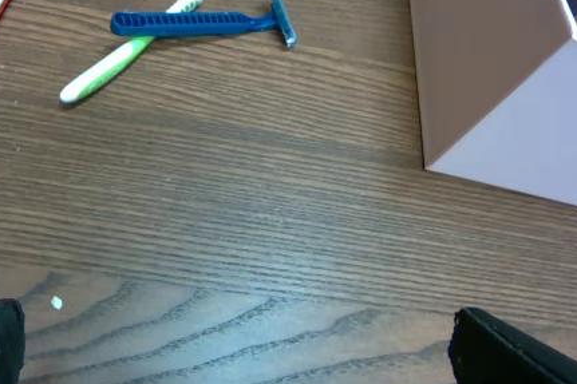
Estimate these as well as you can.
> Compute the lateral displacement of the box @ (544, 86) from the center of the fingertips.
right by 12.7 cm
> How far away along the pointing direction is the box from the gripper fingertips?
approximately 10.7 cm
